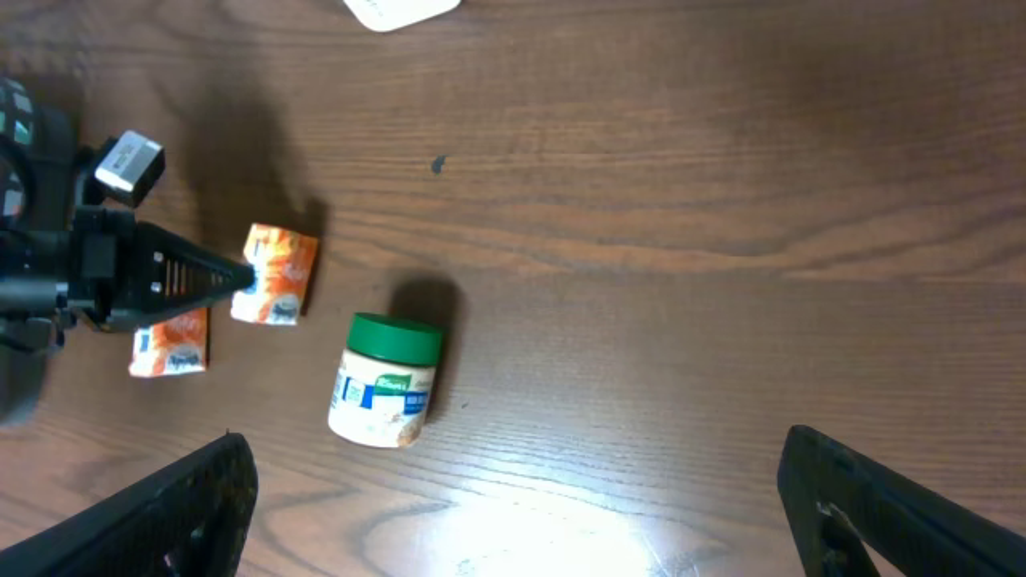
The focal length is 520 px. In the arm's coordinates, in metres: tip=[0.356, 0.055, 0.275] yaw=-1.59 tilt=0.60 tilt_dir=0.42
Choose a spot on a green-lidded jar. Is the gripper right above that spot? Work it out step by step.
Green-lidded jar: at (393, 345)
Spot straight below the gripper: (620, 378)
Error right in the image ~ -0.144 m
Error up in the image ~ 0.021 m
Image right, in the arm's axes = (cos(yaw), sin(yaw)) = (cos(-1.59), sin(-1.59)) = (-0.019, -1.000)
Image up, in the arm's axes = (-sin(yaw), cos(yaw)) = (1.000, -0.019)
Move = error right * image right + error up * image up = -0.144 * (-0.019, -1.000) + 0.021 * (1.000, -0.019) = (0.024, 0.144) m
Target = tip + move = (0.356, 0.055) + (0.024, 0.144) = (0.380, 0.199) m
Distance to move = sqrt(0.024**2 + 0.144**2) = 0.146 m
Lined up (within 0.02 m)? 0.146 >= 0.02, so no
